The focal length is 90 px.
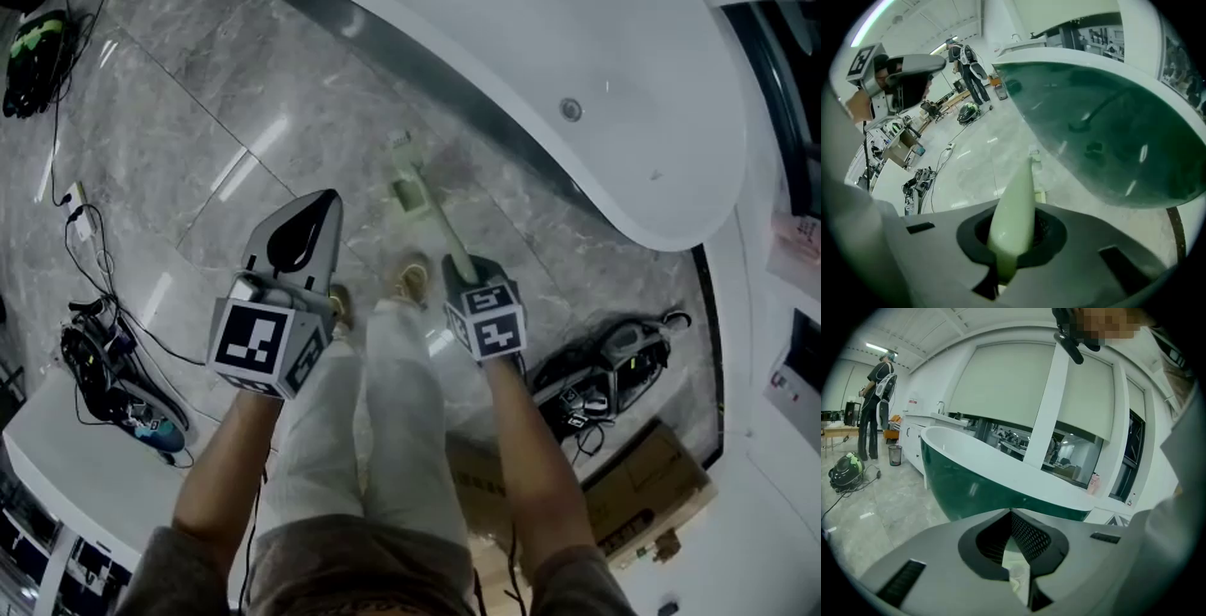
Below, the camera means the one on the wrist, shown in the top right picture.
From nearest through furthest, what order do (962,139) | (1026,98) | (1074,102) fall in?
(1074,102)
(1026,98)
(962,139)

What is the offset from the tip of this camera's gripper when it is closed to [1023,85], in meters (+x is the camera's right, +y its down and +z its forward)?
(0.048, -0.313, 0.202)

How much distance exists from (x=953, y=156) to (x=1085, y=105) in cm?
124.6

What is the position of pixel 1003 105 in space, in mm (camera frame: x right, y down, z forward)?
(-187, -816, 1486)

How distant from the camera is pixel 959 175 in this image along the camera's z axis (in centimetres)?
77.5

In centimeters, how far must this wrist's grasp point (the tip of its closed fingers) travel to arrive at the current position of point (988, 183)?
58.0

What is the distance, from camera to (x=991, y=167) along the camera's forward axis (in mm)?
714

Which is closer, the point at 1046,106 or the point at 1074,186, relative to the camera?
the point at 1046,106

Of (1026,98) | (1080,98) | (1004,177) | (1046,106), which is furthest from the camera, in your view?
(1004,177)

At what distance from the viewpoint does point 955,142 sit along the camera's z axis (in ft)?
3.990

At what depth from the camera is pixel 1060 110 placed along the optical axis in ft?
0.794

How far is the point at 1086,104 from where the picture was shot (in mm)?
152

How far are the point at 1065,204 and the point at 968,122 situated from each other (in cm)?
167.5

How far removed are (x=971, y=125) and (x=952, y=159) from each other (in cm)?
68.8

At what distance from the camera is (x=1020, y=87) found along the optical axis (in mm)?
340

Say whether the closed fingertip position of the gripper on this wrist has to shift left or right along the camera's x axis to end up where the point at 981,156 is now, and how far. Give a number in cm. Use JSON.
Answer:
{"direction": "left", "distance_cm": 30.1}

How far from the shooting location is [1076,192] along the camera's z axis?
408 mm

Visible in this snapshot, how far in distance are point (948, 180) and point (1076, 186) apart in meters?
1.083

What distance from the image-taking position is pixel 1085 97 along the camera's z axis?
0.143 meters

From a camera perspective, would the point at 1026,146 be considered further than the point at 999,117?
No

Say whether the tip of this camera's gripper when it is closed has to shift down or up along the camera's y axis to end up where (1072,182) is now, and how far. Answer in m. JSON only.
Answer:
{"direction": "down", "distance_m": 0.122}

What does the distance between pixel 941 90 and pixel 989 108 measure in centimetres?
541.3

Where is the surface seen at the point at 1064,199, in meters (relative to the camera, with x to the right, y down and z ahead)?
(0.270, 0.254, 0.413)

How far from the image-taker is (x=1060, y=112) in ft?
0.810

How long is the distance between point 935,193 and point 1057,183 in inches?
44.99

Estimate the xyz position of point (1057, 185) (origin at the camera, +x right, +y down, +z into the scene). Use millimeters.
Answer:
(249, 193, 471)
